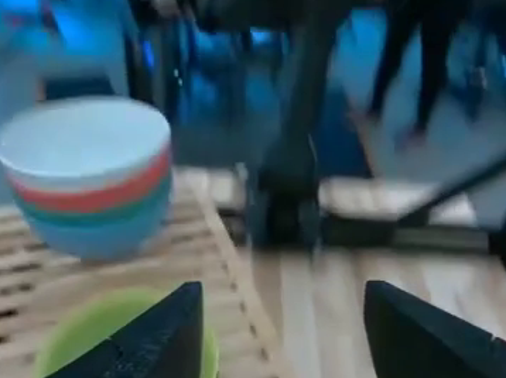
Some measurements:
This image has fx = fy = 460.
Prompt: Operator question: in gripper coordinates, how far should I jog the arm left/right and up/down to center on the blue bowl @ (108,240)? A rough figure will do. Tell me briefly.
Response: Go 13 cm left and 10 cm down.

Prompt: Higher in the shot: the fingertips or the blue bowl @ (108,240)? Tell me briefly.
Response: In the shot, the blue bowl @ (108,240) appears higher than the fingertips.

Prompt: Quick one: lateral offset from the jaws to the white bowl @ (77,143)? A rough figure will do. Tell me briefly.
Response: 15 cm left or so.

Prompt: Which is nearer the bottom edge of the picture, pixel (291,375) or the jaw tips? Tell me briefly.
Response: Pixel (291,375) is nearer the bottom of the picture than the jaw tips.

